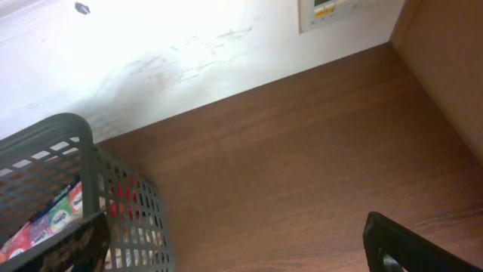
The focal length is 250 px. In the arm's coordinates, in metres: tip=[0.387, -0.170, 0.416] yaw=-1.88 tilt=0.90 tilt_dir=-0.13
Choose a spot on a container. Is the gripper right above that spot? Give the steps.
Container: pixel (45, 143)
Spot straight below the gripper: (287, 248)
Error right in the image ~ -0.359 m
Error up in the image ~ 0.145 m
Image right, in the arm's axes = (cos(yaw), sin(yaw)) = (cos(-1.88), sin(-1.88)) = (-0.304, -0.953)
Image up, in the arm's axes = (-sin(yaw), cos(yaw)) = (0.953, -0.304)
Move = error right * image right + error up * image up = -0.359 * (-0.304, -0.953) + 0.145 * (0.953, -0.304) = (0.247, 0.298) m
Goal = tip + move = (0.387, -0.170) + (0.247, 0.298) = (0.634, 0.128) m
Distance to move = sqrt(0.247**2 + 0.298**2) = 0.387 m
Lined up (within 0.02 m)? 0.387 >= 0.02, so no
